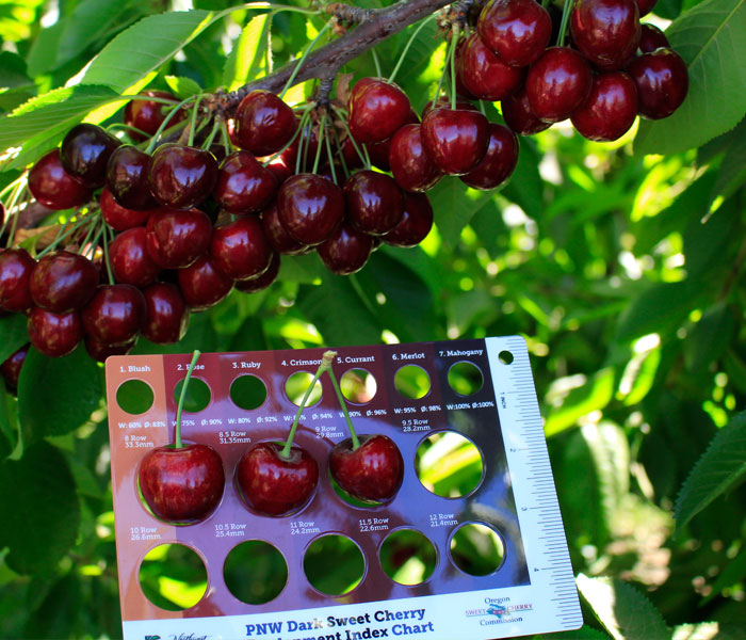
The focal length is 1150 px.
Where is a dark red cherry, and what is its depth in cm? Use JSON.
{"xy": [557, 83], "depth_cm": 46.2}
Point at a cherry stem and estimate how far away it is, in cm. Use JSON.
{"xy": [182, 400], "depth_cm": 43.5}
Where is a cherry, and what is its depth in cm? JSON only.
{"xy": [276, 478], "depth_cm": 43.3}
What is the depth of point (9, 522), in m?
0.582
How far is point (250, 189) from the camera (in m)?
0.482
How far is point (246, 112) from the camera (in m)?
0.489
